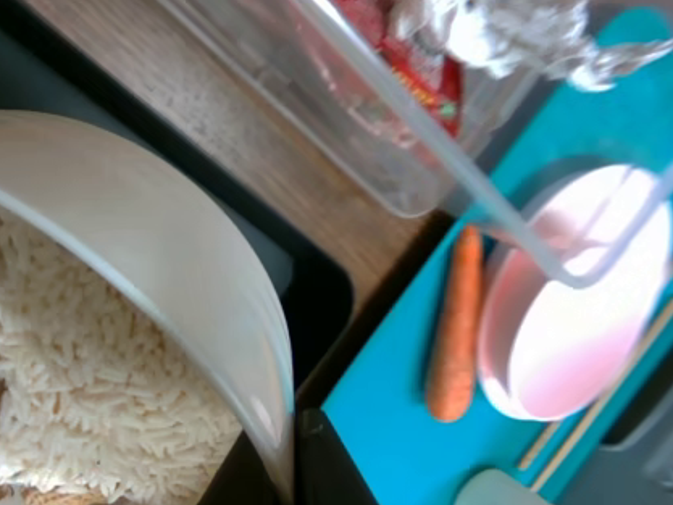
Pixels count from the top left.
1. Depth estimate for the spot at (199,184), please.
about 226 mm
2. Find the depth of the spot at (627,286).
about 411 mm
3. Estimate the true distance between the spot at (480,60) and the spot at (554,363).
about 229 mm
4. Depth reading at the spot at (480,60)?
about 243 mm
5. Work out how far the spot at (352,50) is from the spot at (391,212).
about 163 mm
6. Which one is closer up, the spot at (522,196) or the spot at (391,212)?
the spot at (391,212)
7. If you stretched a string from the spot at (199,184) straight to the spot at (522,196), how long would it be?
about 207 mm
